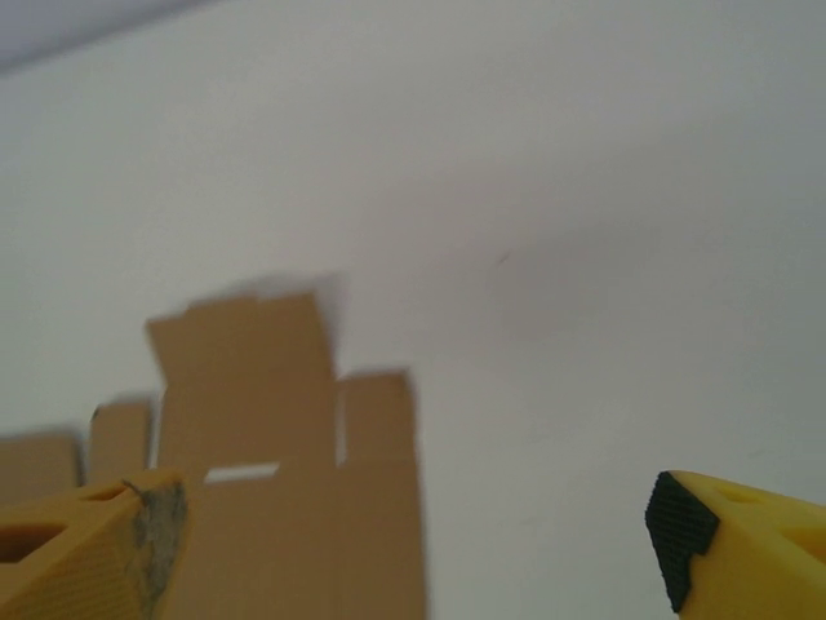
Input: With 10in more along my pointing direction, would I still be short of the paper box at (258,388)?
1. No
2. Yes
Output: 1
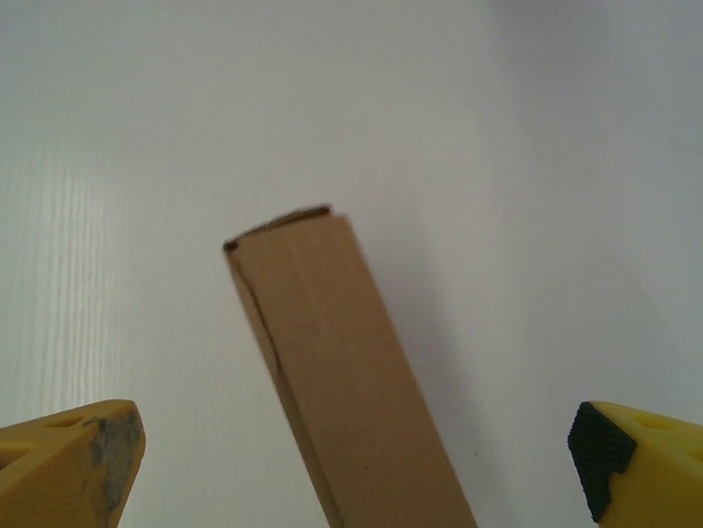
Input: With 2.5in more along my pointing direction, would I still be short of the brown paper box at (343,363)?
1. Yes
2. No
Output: 2
